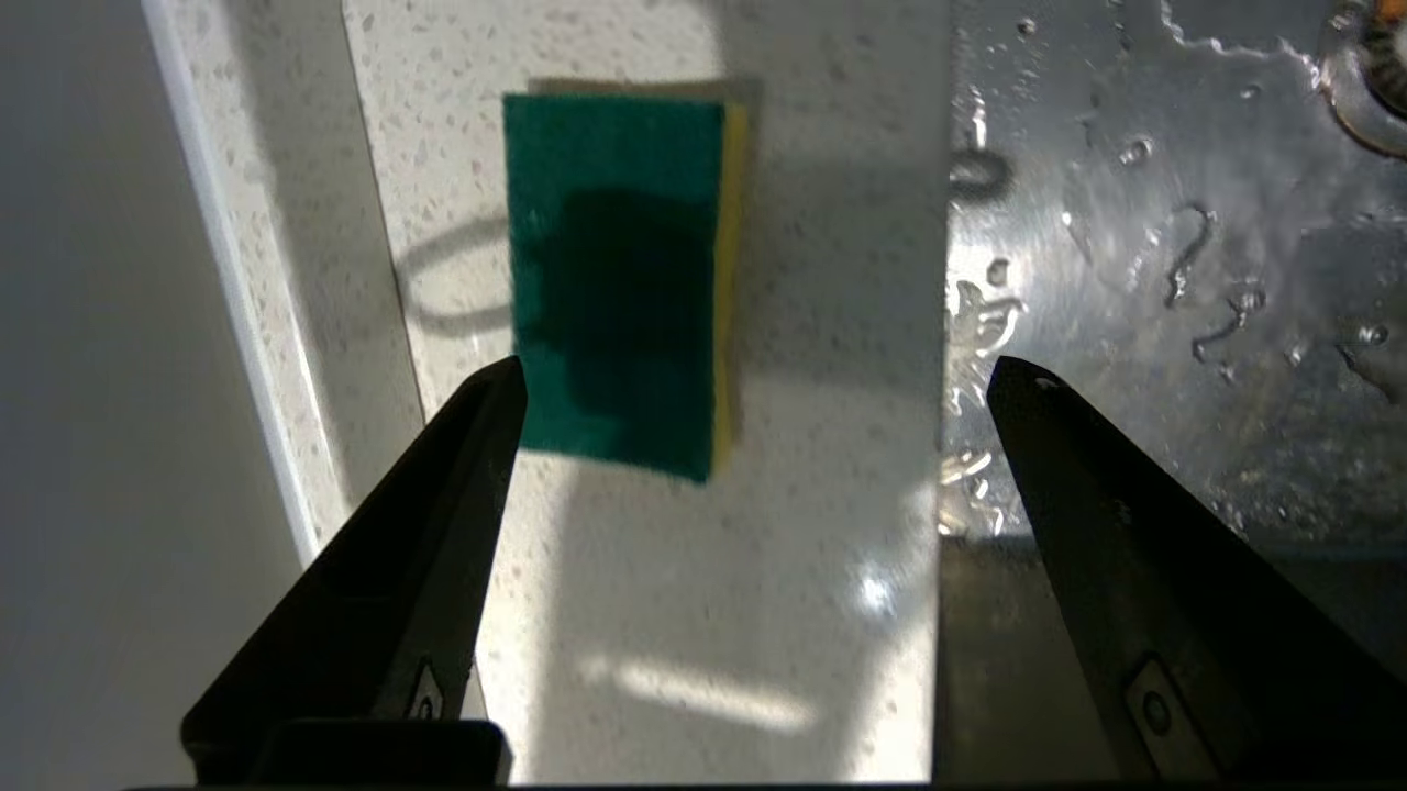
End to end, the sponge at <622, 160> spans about 9.0 cm.
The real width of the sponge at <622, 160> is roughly 5.5 cm.
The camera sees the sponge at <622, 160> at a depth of 16.6 cm.
